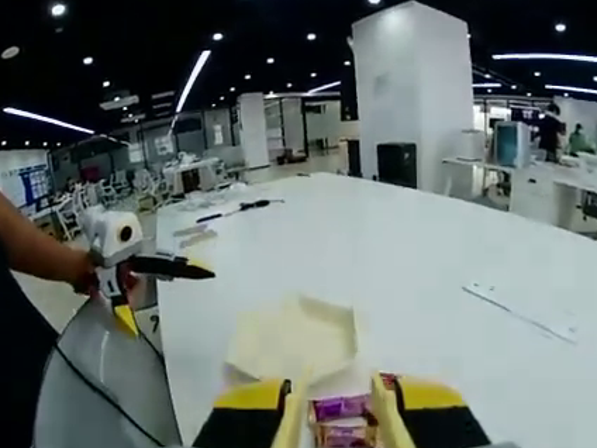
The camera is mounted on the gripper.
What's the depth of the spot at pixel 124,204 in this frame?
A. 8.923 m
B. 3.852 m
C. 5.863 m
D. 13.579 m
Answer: C. 5.863 m
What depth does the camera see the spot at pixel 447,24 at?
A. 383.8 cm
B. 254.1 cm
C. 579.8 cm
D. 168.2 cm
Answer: B. 254.1 cm
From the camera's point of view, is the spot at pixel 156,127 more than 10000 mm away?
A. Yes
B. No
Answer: B. No
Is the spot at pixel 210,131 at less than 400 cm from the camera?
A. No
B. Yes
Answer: A. No
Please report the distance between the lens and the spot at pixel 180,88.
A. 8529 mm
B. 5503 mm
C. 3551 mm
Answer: B. 5503 mm
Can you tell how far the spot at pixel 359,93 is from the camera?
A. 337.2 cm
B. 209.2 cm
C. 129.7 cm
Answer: A. 337.2 cm
